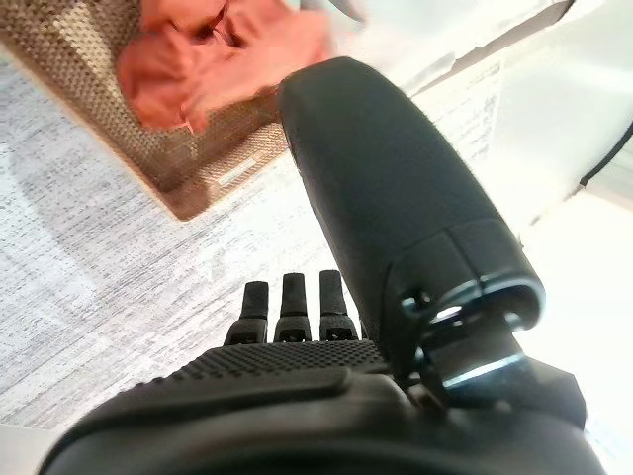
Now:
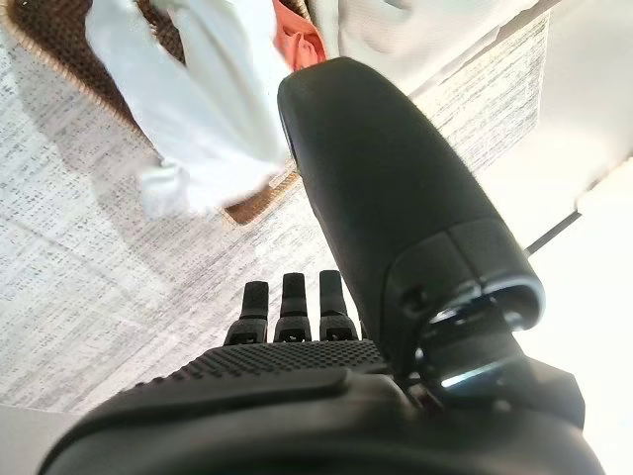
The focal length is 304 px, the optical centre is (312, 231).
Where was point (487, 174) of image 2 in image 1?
hidden
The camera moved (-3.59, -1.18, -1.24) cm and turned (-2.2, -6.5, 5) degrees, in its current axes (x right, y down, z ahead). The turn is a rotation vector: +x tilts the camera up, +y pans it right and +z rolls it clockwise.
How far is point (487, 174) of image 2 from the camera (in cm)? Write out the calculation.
Match in image 1: hidden, so can't triangulate
Depth: about 161.1 cm
